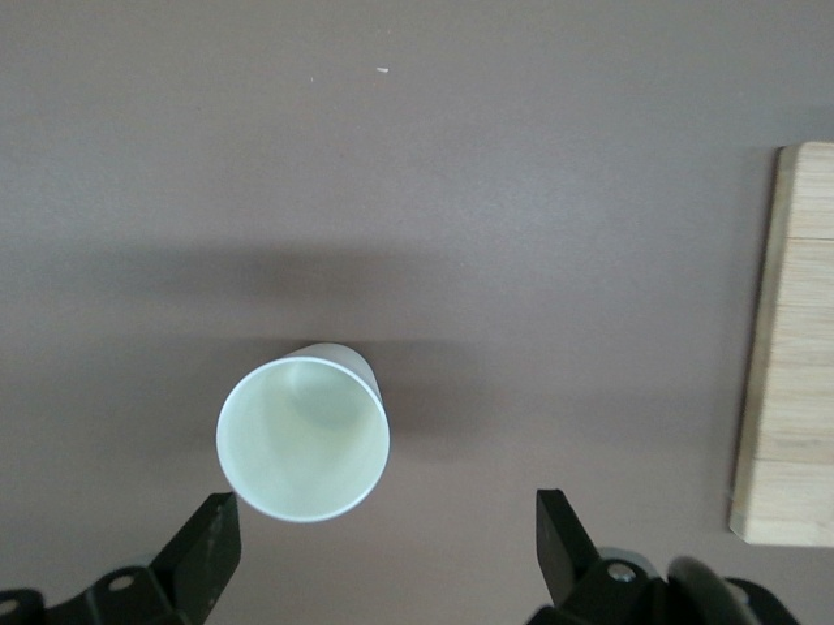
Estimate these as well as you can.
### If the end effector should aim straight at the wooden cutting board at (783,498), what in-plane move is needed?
Go 230 mm right and 66 mm down.

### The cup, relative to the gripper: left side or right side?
Easy: left.

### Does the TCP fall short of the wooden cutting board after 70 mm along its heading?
yep

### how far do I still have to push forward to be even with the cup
124 mm in the pointing direction.

